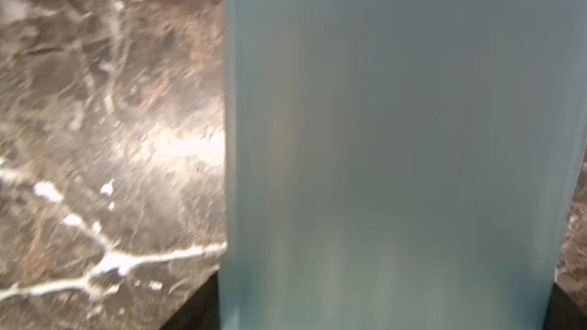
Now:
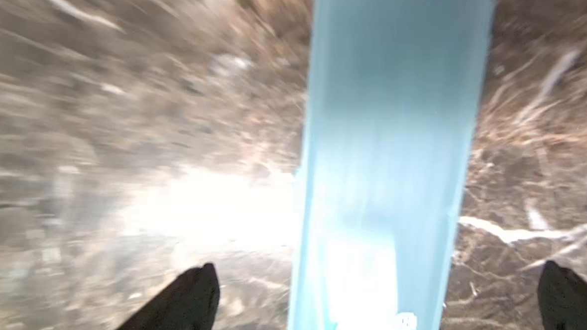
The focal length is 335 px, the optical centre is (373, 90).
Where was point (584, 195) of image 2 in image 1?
out of view
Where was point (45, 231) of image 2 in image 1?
[99, 78]
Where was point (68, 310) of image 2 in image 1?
[133, 162]
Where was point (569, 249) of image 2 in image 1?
out of view
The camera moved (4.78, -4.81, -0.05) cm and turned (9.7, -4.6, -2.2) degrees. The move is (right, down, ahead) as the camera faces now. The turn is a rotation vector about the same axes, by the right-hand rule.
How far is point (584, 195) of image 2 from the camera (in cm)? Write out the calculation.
Same point in image 1: out of view, so can't triangulate
Depth by eye: about 17.4 cm
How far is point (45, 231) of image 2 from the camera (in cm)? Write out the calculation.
Same point in image 1: (99, 78)
Lens distortion: small, but non-square pixels can throw off triangulation
Depth by eye: about 16.7 cm
